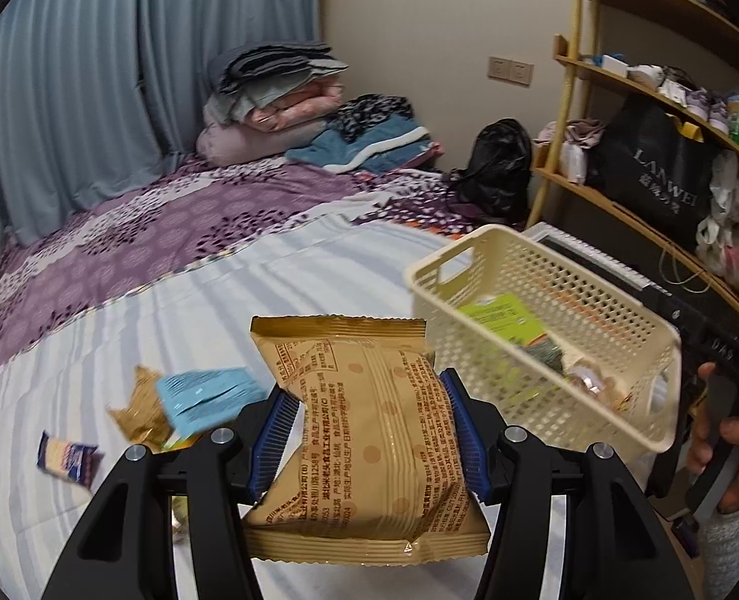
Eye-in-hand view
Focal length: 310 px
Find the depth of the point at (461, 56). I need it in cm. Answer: about 87.2 centimetres
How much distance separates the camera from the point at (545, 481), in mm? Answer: about 56 millimetres
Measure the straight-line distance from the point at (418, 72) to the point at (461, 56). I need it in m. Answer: about 0.229 metres
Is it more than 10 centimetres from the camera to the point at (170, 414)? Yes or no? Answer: yes
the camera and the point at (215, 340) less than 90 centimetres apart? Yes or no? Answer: yes
